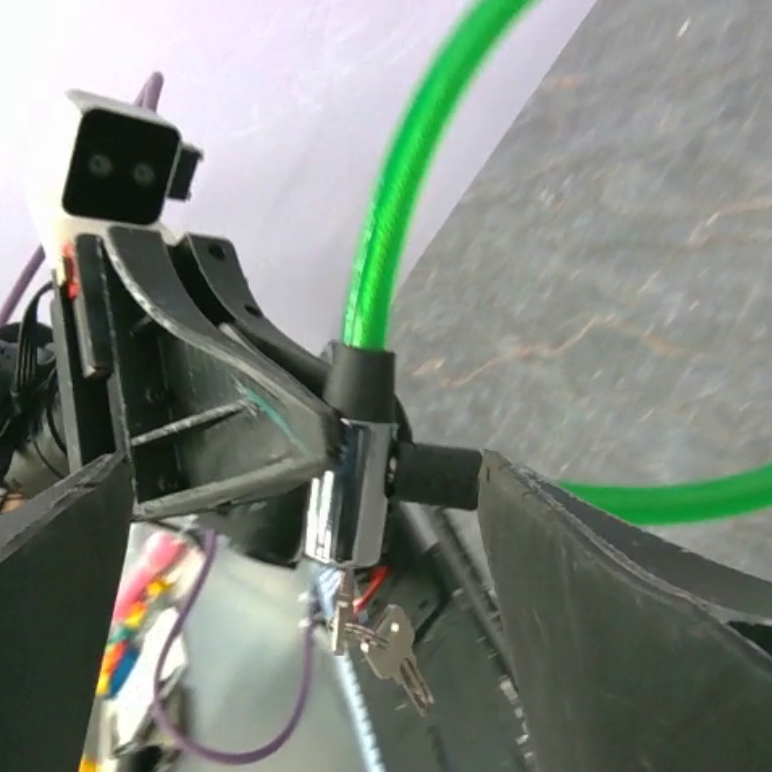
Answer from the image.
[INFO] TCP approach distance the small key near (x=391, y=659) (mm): 77
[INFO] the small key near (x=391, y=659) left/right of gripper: right
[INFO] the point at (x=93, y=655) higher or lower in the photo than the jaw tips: lower
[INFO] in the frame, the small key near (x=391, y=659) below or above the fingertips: below
